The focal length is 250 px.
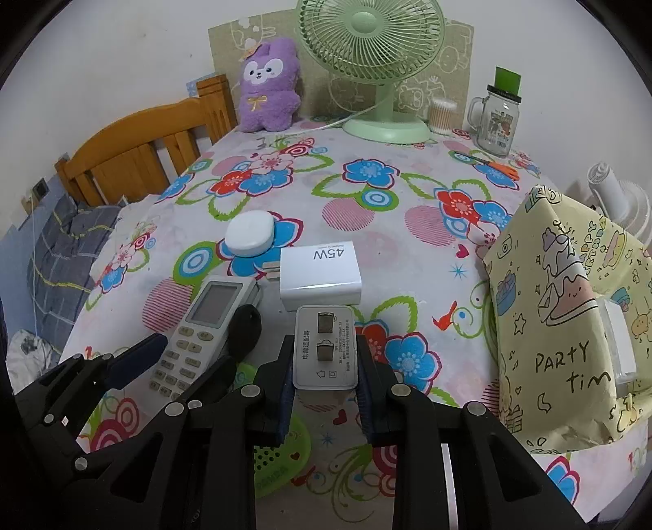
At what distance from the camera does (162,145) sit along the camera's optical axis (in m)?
0.557

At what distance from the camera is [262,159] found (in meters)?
0.350

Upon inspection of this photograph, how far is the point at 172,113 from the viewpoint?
1.500 ft

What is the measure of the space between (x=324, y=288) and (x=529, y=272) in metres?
0.135

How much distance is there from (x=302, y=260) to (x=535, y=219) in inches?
6.41

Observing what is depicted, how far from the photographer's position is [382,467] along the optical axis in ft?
0.371

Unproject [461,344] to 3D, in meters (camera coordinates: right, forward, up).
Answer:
(0.099, 0.157, -0.047)

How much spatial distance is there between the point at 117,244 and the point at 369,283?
18.16 inches

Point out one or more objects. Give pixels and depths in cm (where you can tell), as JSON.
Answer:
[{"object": "purple plush", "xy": [268, 85], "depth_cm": 36.8}, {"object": "remote", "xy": [204, 330], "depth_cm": 14.7}, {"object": "green fan", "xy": [374, 61]}, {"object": "glass jar", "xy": [497, 119]}, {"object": "grey-white power adapter", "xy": [324, 347], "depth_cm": 9.8}, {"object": "round white puck", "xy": [250, 232], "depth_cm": 21.8}]

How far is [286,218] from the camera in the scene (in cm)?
25.1

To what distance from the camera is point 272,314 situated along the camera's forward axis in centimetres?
18.3

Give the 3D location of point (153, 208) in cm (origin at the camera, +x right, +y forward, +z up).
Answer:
(-25.4, 30.0, 10.6)

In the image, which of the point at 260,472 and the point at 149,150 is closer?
the point at 260,472

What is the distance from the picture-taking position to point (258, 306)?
0.188 metres

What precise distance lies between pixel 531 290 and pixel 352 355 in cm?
11.5

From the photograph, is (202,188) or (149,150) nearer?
(202,188)

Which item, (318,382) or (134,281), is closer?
(318,382)

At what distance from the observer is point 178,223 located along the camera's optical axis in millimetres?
264
